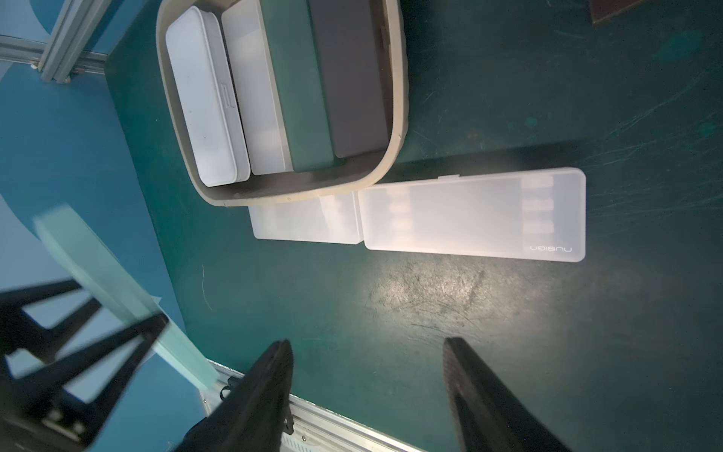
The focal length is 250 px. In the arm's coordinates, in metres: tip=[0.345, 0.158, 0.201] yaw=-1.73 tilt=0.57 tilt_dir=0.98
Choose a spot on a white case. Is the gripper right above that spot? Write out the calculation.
White case: at (194, 41)
Going straight down, the gripper lands at: (457, 240)
Gap right in the image ≈ -0.313 m
Gap up in the image ≈ 0.194 m
Image right, in the arm's axes = (cos(yaw), sin(yaw)) = (cos(-1.73), sin(-1.73)) = (-0.159, -0.987)
Image up, in the arm's axes = (-sin(yaw), cos(yaw)) = (0.987, -0.159)
Move = gap right × image right + gap up × image up = -0.313 × (-0.159, -0.987) + 0.194 × (0.987, -0.159) = (0.241, 0.278) m
New position = tip + move = (0.345, 0.158) + (0.241, 0.278) = (0.586, 0.436) m
Length of the move = √(0.241² + 0.278²) = 0.368 m
Lined up (within 0.02 m)? 0.368 ≥ 0.02, so no
